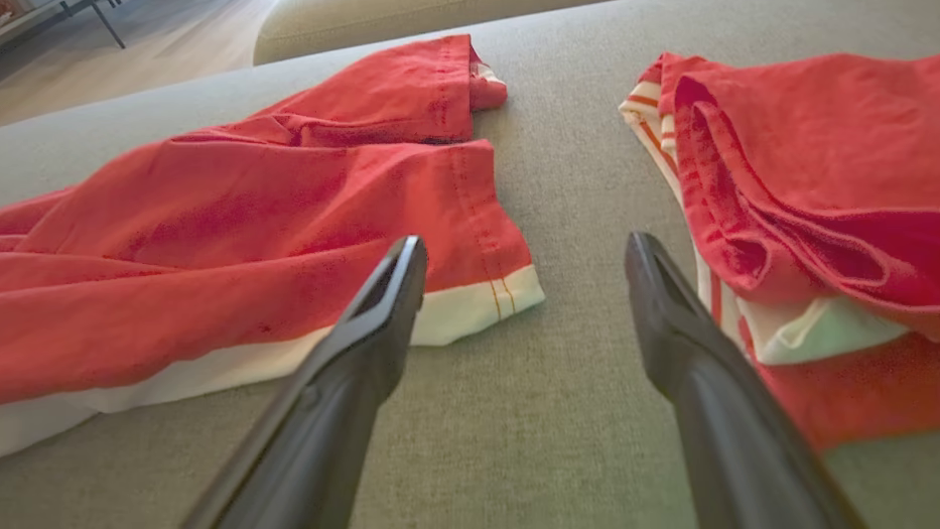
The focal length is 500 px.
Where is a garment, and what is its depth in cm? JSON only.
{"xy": [150, 288], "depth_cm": 17.2}
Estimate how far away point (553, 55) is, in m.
0.328
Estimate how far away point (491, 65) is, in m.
0.331
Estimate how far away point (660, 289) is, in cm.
9.0
